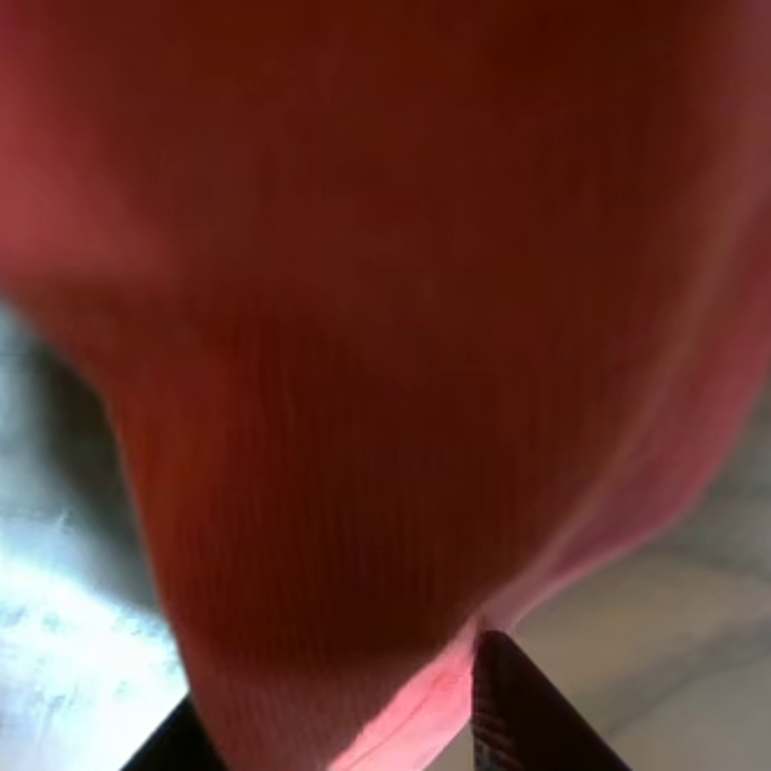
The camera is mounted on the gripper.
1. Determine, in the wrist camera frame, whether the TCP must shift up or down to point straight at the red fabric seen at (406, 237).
up
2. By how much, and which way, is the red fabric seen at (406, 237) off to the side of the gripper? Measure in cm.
0.4 cm right
